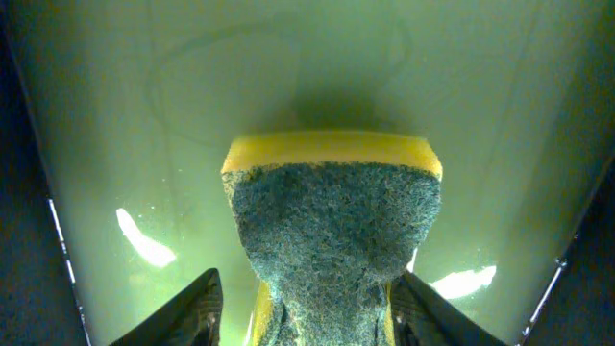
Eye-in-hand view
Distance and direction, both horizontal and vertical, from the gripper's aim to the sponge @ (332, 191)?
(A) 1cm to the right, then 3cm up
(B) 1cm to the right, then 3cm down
A
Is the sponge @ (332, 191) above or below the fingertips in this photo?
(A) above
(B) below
A
